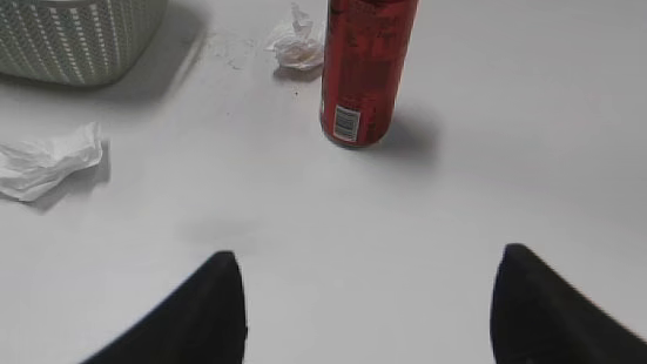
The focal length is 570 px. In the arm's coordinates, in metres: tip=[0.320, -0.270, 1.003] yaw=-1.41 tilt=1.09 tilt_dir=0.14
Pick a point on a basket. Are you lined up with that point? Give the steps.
Basket: pixel (63, 35)
Spot straight below the gripper: below the image
Gap right in the image ≈ -0.191 m
Gap up in the image ≈ 0.256 m
Image right, in the arm's axes = (cos(yaw), sin(yaw)) = (cos(-1.41), sin(-1.41)) = (0.160, -0.987)
Image up, in the arm's axes = (-sin(yaw), cos(yaw)) = (0.987, 0.160)
Move = gap right × image right + gap up × image up = -0.191 × (0.160, -0.987) + 0.256 × (0.987, 0.160) = (0.222, 0.229) m
Goal = tip + move = (0.320, -0.270) + (0.222, 0.229) = (0.542, -0.041) m
Distance to move = √(0.222² + 0.229²) = 0.319 m
Lined up (within 0.02 m)? 0.319 ≥ 0.02, so no
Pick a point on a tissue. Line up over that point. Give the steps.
Tissue: pixel (294, 39)
Spot straight below the gripper: below the image
Gap right in the image ≈ -0.049 m
Gap up in the image ≈ 0.314 m
Image right, in the arm's axes = (cos(yaw), sin(yaw)) = (cos(-1.41), sin(-1.41)) = (0.160, -0.987)
Image up, in the arm's axes = (-sin(yaw), cos(yaw)) = (0.987, 0.160)
Move = gap right × image right + gap up × image up = -0.049 × (0.160, -0.987) + 0.314 × (0.987, 0.160) = (0.302, 0.099) m
Goal = tip + move = (0.320, -0.270) + (0.302, 0.099) = (0.622, -0.171) m
Distance to move = √(0.302² + 0.099²) = 0.318 m
Lined up before moving (within 0.02 m)? 0.318 ≥ 0.02, so no
